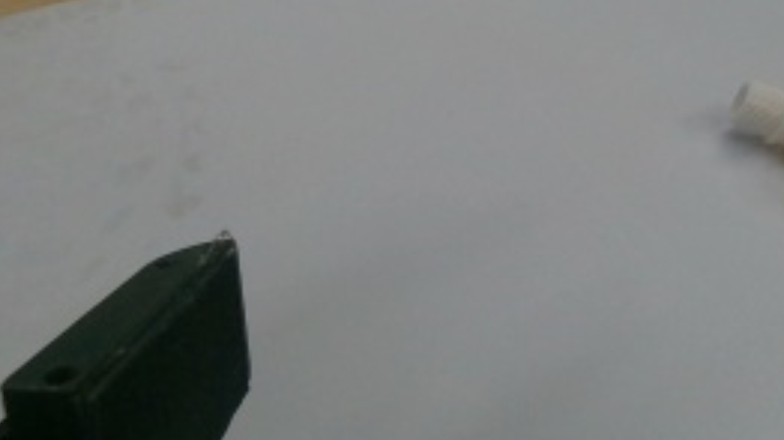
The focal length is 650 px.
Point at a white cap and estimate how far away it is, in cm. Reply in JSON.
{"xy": [764, 103], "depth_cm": 23.0}
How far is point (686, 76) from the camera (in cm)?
27.4
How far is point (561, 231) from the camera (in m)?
0.22
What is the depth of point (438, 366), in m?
0.18
